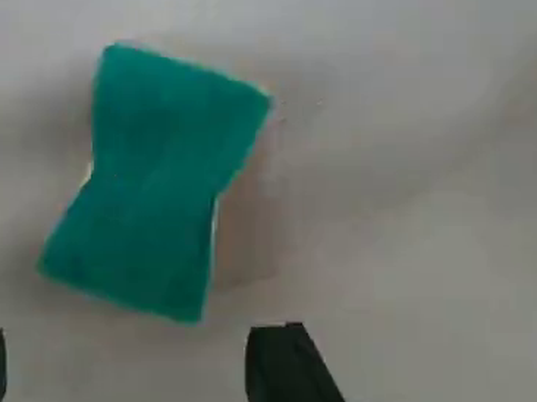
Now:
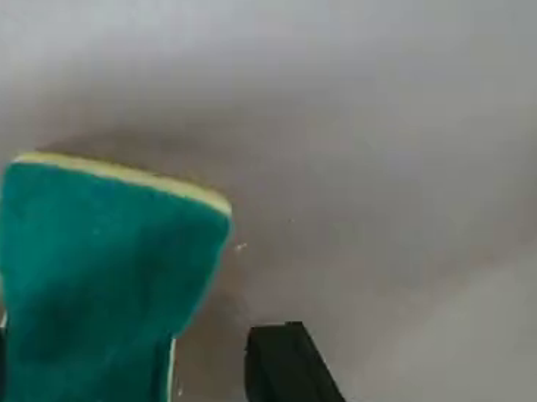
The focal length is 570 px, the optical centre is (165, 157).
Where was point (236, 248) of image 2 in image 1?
[272, 132]
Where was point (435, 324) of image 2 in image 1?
[421, 204]
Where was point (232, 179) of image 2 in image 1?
[273, 76]
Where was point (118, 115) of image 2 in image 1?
[188, 19]
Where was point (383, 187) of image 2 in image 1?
[390, 90]
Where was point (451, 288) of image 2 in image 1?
[436, 175]
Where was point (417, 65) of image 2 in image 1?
out of view
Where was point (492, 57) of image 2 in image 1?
out of view
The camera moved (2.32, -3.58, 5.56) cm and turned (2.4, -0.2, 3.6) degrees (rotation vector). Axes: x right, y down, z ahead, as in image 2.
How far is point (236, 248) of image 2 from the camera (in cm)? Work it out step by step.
In image 1: (272, 132)
Lens distortion: small
With the camera's turn undone = (272, 132) rotated by (-2.4, 0.2, -3.6) degrees = (273, 149)
Shift in y = 149 - 248 = -99 px
Pixels from centre = 149 - 157 = -8 px
Depth = (focal length * move down - pixels from centre * move ahead) / shift = (570 * (-3.58) - (-8) * 5.56) / (-99) = (-2040.6 - (-44.48)) / (-99) = -1996.12 / (-99) = 20.2 cm
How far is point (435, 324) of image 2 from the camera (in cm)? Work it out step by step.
In image 1: (421, 204)
Lens distortion: small
With the camera's turn undone = (421, 204) rotated by (-2.4, 0.2, -3.6) degrees = (428, 212)
Shift in y = 212 - 324 = -112 px
Pixels from centre = 212 - 157 = 55 px
Depth = (focal length * move down - pixels from centre * move ahead) / shift = (570 * (-3.58) - 55 * 5.56) / (-112) = (-2040.6 - 305.8) / (-112) = -2346.4 / (-112) = 20.9 cm
